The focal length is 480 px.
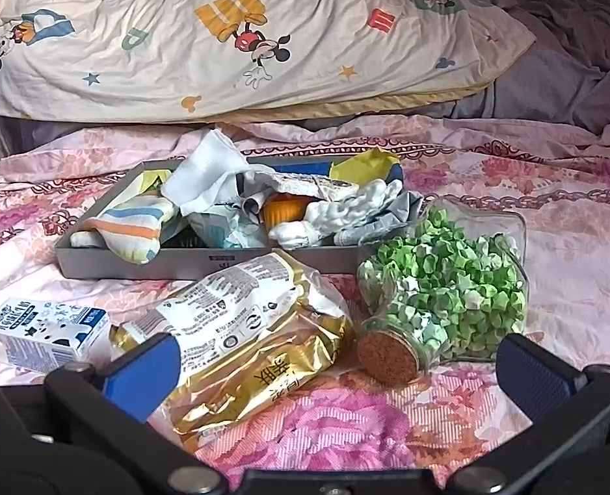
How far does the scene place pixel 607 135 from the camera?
0.649 m

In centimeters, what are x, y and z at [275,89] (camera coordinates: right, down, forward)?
(-4.7, -24.0, 70.8)

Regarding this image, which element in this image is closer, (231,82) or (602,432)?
(602,432)

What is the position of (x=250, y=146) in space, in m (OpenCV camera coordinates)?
(-0.082, -0.148, 0.700)

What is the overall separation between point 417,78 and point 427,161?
141mm

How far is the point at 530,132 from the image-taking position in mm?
668

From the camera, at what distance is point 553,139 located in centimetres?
66.1

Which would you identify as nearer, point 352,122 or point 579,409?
point 579,409

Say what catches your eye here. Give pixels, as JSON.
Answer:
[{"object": "snack bag", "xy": [253, 339]}, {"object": "jar", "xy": [449, 287]}]

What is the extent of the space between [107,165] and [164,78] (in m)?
0.165

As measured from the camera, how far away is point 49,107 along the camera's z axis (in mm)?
693

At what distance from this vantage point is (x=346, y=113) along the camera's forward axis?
722 mm

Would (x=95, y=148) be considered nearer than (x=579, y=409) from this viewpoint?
No

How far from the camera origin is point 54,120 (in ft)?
2.291

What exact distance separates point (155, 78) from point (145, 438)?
74.3 centimetres

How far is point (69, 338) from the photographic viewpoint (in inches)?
11.19

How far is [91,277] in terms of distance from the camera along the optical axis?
0.421 metres

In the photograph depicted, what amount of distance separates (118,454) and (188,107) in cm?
70.0
